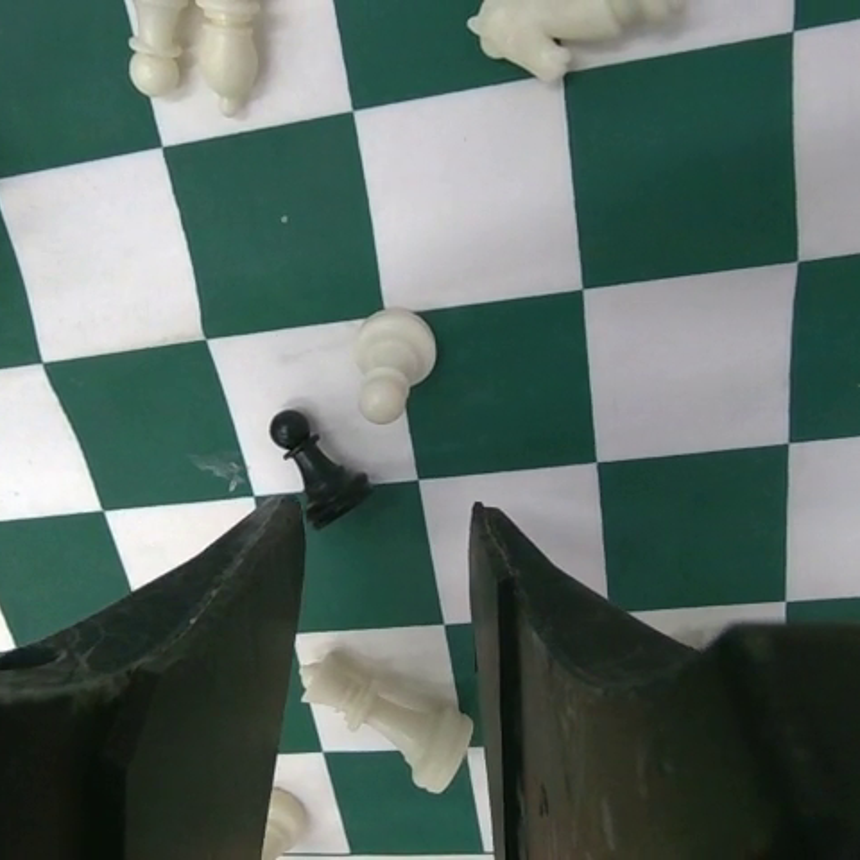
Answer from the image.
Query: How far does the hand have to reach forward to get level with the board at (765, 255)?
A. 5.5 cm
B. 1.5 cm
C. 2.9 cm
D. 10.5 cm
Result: C
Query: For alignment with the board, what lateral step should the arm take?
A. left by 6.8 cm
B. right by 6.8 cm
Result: B
